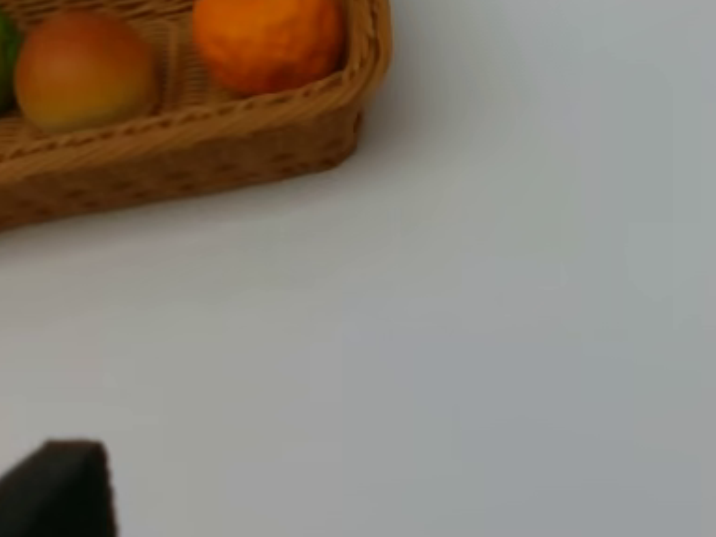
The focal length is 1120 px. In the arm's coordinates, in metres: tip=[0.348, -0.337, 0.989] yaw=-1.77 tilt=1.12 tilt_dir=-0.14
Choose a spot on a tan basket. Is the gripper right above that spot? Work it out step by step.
Tan basket: at (144, 163)
Where the gripper would land: below the picture
Gap right in the picture ≈ -0.173 m
Gap up in the picture ≈ 0.291 m
Picture right, in the arm's axes = (cos(yaw), sin(yaw)) = (cos(-1.77), sin(-1.77)) = (-0.198, -0.980)
Picture up, in the arm's axes = (-sin(yaw), cos(yaw)) = (0.980, -0.198)
Move = gap right * picture right + gap up * picture up = -0.173 * (-0.198, -0.980) + 0.291 * (0.980, -0.198) = (0.319, 0.112) m
Goal = tip + move = (0.348, -0.337) + (0.319, 0.112) = (0.667, -0.225) m
Distance to move = sqrt(0.319^2 + 0.112^2) = 0.338 m
Lined up (within 0.02 m)? 0.338 >= 0.02, so no
